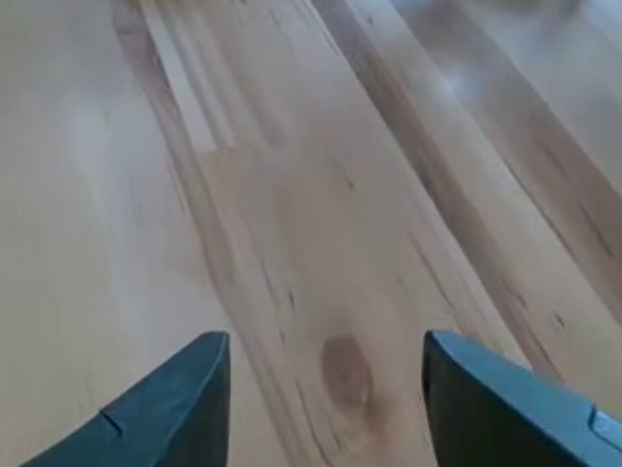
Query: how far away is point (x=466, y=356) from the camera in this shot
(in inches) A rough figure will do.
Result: about 4 inches
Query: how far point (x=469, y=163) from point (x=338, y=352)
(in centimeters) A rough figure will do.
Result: about 12 centimeters
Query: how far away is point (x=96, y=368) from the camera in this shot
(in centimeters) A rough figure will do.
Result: about 20 centimeters
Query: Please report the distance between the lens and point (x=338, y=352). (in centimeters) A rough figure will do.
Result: about 22 centimeters
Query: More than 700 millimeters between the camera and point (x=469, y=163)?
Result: no
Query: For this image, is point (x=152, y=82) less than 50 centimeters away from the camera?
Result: yes
